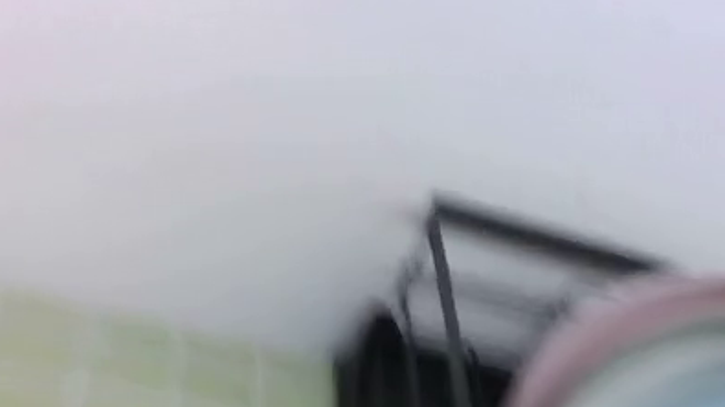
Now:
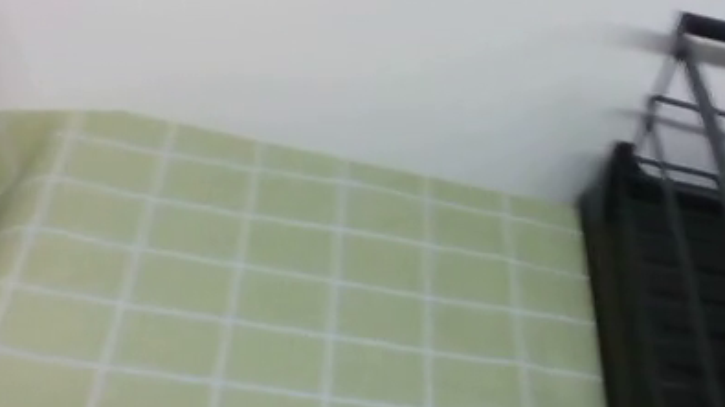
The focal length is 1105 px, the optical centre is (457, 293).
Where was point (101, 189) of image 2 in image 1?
out of view
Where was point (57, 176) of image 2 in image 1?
out of view
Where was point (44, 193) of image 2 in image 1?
out of view
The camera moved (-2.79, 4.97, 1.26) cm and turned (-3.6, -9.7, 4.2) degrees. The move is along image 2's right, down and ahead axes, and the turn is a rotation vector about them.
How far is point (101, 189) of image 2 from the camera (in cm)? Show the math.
Same point in image 1: out of view, so can't triangulate
Depth ≈ 64.5 cm
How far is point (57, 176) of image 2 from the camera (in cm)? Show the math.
Same point in image 1: out of view, so can't triangulate
Depth ≈ 64.4 cm
